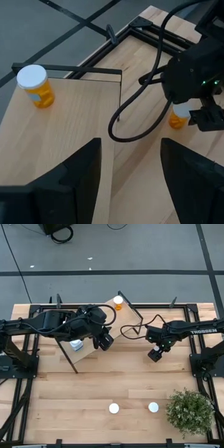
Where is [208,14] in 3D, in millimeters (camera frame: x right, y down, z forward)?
(132, -133, 272)

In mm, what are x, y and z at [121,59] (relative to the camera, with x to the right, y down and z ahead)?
(30, -160, 621)

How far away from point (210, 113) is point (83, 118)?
22.0 centimetres

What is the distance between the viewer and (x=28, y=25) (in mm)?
2061

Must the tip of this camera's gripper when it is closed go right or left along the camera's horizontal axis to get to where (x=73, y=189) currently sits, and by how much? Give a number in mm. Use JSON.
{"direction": "left", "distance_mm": 23}

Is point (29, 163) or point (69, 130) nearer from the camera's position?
point (29, 163)

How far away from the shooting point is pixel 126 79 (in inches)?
22.80

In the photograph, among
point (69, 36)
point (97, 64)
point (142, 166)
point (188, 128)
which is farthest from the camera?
point (69, 36)

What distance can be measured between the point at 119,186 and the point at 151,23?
542 mm

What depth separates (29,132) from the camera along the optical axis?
33.3 cm

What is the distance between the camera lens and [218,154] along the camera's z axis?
0.462 m

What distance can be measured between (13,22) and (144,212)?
229.8 cm

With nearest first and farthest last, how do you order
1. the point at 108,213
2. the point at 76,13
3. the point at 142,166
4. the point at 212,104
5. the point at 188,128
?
1. the point at 108,213
2. the point at 212,104
3. the point at 142,166
4. the point at 188,128
5. the point at 76,13

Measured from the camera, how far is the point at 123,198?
0.416 m

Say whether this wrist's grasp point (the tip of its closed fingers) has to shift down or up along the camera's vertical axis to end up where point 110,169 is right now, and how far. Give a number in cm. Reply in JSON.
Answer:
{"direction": "down", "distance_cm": 6.6}

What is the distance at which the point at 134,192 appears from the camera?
422 mm

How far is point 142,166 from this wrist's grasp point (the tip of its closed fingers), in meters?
0.361

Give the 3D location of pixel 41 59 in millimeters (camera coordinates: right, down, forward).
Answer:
(-625, -469, 1808)

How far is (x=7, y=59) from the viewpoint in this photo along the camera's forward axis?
180.2cm

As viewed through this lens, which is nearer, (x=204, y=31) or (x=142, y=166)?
(x=204, y=31)

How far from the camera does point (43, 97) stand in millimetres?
335

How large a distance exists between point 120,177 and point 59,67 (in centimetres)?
26.1

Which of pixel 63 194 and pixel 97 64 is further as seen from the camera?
pixel 97 64

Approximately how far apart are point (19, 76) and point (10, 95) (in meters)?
1.447

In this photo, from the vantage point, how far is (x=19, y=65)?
1.201ft

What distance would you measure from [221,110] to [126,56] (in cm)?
35.9

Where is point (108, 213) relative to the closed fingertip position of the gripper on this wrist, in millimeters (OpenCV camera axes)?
(-16, 117, 162)
